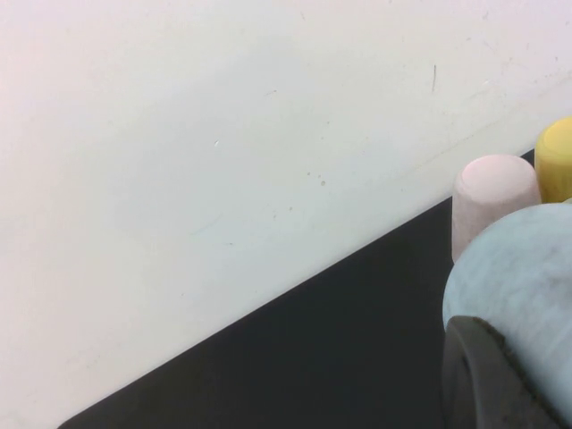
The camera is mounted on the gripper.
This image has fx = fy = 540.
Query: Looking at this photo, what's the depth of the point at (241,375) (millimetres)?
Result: Its depth is about 566 millimetres.
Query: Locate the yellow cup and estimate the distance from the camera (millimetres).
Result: (556,156), 427 millimetres
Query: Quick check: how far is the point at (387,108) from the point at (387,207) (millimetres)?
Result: roughly 120 millimetres
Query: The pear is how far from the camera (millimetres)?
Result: No pear in view, so I can't say.
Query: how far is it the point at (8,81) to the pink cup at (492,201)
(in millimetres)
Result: They're about 394 millimetres apart.
